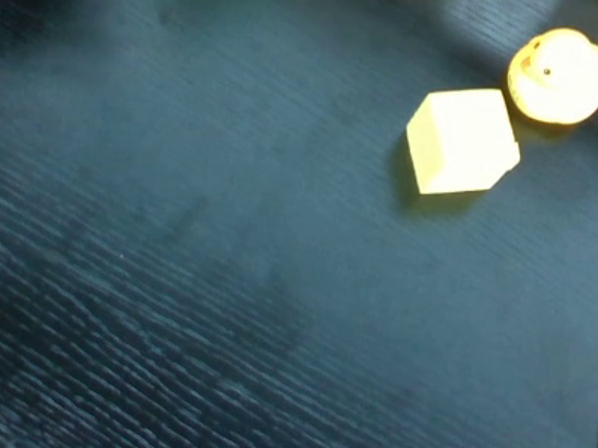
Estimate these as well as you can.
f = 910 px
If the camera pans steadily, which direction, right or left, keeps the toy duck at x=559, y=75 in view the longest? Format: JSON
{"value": "right"}
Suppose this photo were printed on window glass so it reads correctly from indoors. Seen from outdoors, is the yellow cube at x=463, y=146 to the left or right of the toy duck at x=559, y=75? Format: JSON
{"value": "right"}
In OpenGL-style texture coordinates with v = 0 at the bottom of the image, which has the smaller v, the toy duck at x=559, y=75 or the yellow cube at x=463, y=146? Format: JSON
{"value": "the yellow cube"}
